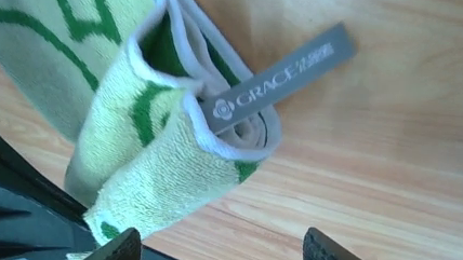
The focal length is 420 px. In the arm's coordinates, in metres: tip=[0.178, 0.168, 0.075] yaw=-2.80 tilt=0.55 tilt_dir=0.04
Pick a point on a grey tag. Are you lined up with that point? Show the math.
Grey tag: at (332, 48)
Where the gripper would land: (295, 142)
Offset right in the image ≈ 0.013 m
Offset up in the image ≈ 0.053 m
Image right, in the arm's axes = (cos(yaw), sin(yaw)) = (cos(-2.80), sin(-2.80)) = (-0.942, -0.335)
Image up, in the arm's axes = (-sin(yaw), cos(yaw)) = (0.335, -0.942)
Move = offset right · image right + offset up · image up = 0.013 · (-0.942, -0.335) + 0.053 · (0.335, -0.942) = (0.006, -0.054) m
Target = tip + move = (0.178, 0.168) + (0.006, -0.054) = (0.184, 0.114) m
Length of the move = √(0.006² + (-0.054)²) = 0.054 m
Lined up (within 0.02 m)? 0.054 ≥ 0.02, so no
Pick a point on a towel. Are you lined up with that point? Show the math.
Towel: at (73, 2)
Where the gripper would land: (295, 142)
Offset right in the image ≈ -0.113 m
Offset up in the image ≈ 0.049 m
Image right, in the arm's axes = (cos(yaw), sin(yaw)) = (cos(-2.80), sin(-2.80)) = (-0.942, -0.335)
Image up, in the arm's axes = (-sin(yaw), cos(yaw)) = (0.335, -0.942)
Move = offset right · image right + offset up · image up = -0.113 · (-0.942, -0.335) + 0.049 · (0.335, -0.942) = (0.123, -0.008) m
Target = tip + move = (0.178, 0.168) + (0.123, -0.008) = (0.301, 0.160) m
Length of the move = √(0.123² + (-0.008)²) = 0.123 m
Lined up (within 0.02 m)? 0.123 ≥ 0.02, so no
